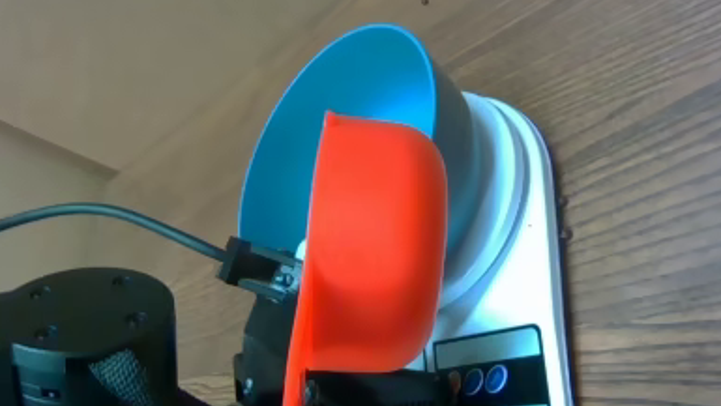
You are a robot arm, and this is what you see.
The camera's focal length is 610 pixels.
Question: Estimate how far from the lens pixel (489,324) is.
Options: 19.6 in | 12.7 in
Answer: 12.7 in

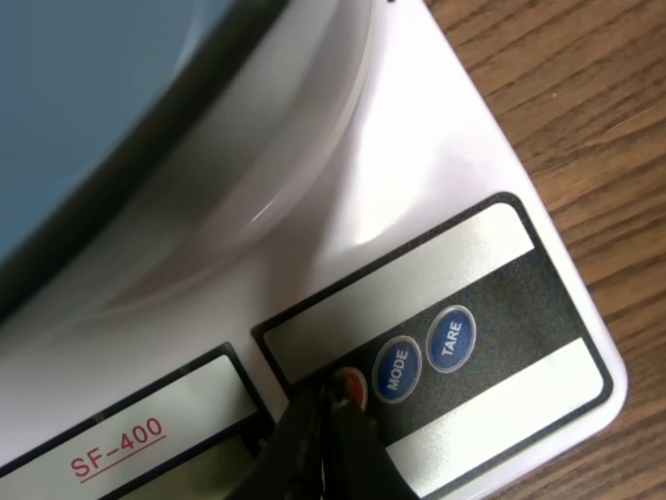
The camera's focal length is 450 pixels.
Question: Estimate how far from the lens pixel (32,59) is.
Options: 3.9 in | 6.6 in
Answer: 3.9 in

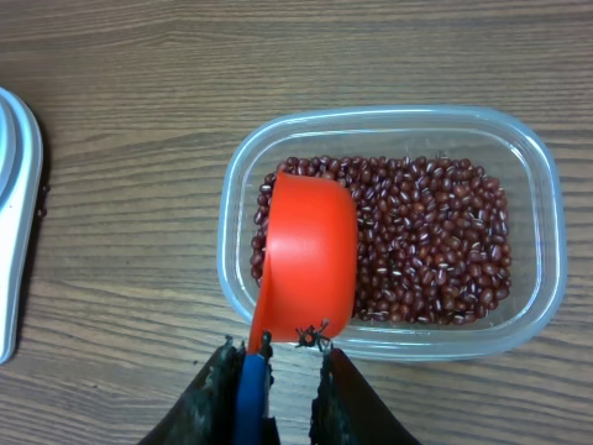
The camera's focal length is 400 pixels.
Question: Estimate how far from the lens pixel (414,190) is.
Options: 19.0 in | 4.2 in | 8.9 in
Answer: 8.9 in

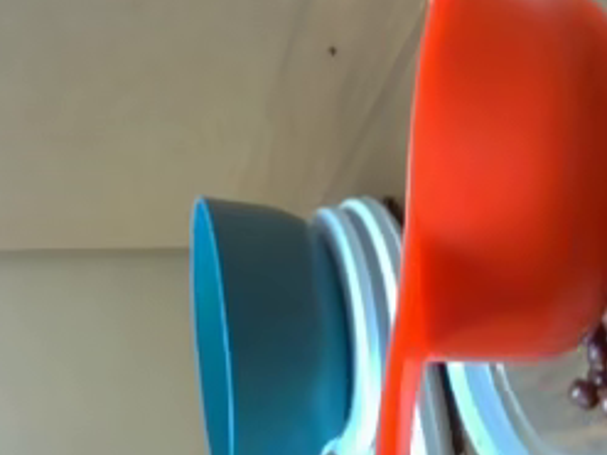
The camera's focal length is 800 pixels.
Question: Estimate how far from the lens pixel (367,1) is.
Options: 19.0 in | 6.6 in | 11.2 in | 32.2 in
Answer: 19.0 in

